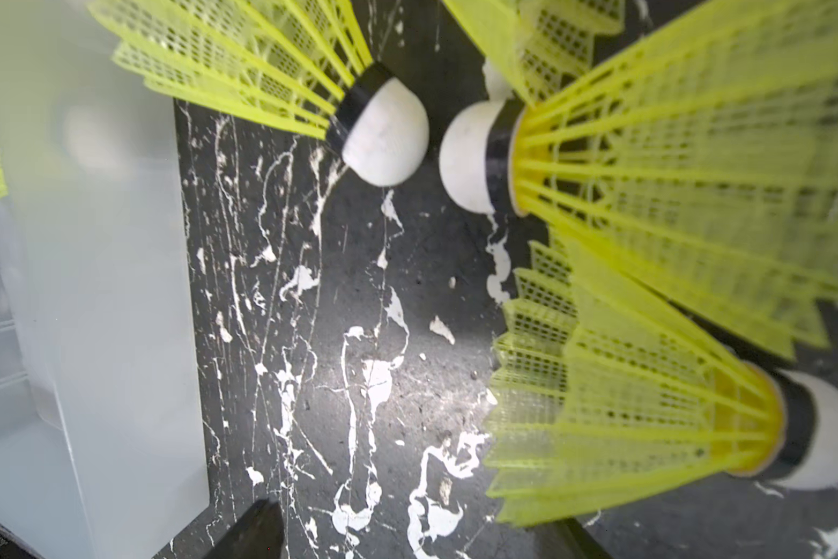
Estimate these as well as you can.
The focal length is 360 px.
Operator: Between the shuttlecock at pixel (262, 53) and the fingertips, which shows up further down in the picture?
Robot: the fingertips
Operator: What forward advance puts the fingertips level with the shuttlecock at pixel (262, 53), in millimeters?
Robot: 42 mm
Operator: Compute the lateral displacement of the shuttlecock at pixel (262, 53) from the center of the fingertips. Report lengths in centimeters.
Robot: 3.6 cm to the left
